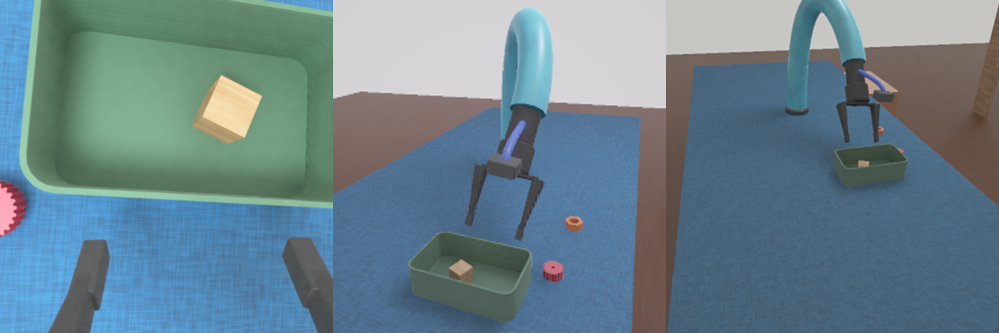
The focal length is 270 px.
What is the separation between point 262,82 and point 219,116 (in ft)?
0.20

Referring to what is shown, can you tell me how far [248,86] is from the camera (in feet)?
0.66

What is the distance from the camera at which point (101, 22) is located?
0.18 m

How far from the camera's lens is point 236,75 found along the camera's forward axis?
0.20m

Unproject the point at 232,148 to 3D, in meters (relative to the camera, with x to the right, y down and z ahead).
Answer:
(0.048, -0.013, 0.196)

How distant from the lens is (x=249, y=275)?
196 mm

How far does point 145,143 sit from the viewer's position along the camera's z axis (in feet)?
0.62

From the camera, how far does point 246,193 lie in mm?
196

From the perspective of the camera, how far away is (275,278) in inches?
7.81

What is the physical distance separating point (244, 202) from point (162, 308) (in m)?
0.10

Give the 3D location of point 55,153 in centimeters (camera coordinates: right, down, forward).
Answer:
(-7.2, -0.9, 17.9)

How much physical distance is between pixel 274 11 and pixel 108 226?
0.541ft

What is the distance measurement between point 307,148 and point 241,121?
0.228ft

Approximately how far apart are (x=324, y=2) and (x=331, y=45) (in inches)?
2.64

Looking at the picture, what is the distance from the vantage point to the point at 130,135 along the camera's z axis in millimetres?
187

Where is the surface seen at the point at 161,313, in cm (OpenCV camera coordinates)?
(-0.3, 9.9, 18.6)

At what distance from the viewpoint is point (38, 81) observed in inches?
5.44
